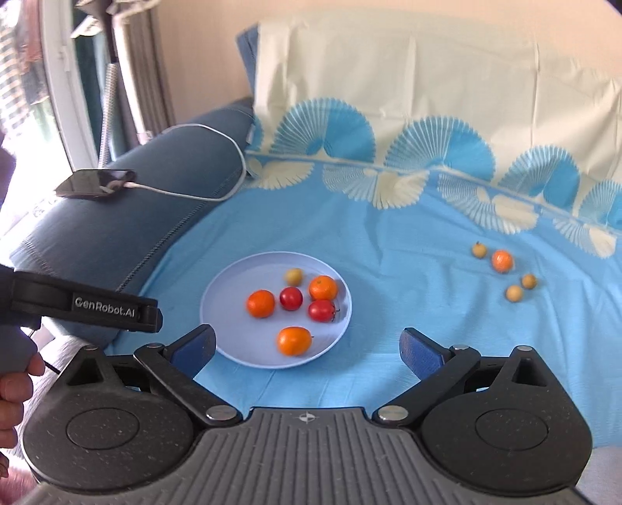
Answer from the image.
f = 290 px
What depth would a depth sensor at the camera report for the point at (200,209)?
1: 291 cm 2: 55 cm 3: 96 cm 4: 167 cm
2: 55 cm
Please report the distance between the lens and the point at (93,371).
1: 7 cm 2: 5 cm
1: 7 cm
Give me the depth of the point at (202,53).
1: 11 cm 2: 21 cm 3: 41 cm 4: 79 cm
4: 79 cm
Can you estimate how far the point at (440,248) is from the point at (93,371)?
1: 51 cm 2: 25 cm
1: 51 cm
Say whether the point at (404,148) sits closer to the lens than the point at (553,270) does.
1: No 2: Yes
1: No
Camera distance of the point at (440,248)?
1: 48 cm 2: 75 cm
1: 48 cm
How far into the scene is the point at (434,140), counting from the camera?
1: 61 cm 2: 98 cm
1: 61 cm
